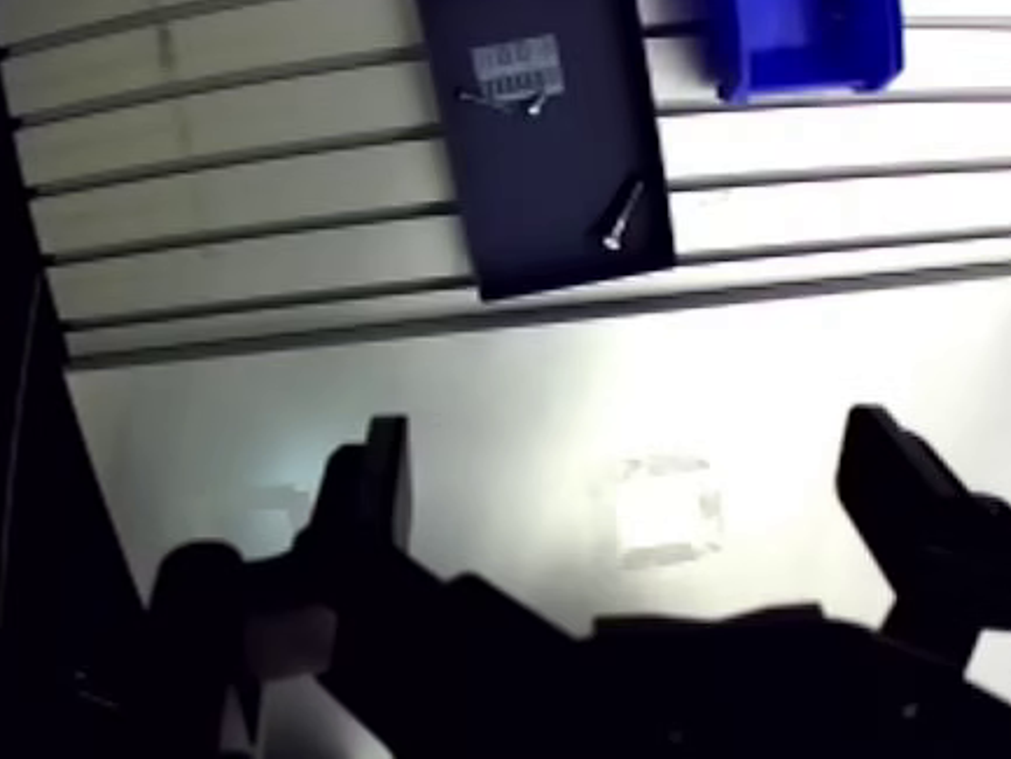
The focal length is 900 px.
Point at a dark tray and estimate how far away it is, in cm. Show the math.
Position in the image: (528, 8)
Edges: (446, 133), (651, 96)
Apparent size = √((651 − 446)² + (133 − 96)²) = 208 px
Actual size ≈ 12.7 cm
Depth = focal length × actual size ÷ apparent size = 900 × 12.7 ÷ 208 = 55.0 cm
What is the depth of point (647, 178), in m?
0.548
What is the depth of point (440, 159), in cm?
55.4
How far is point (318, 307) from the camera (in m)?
0.593
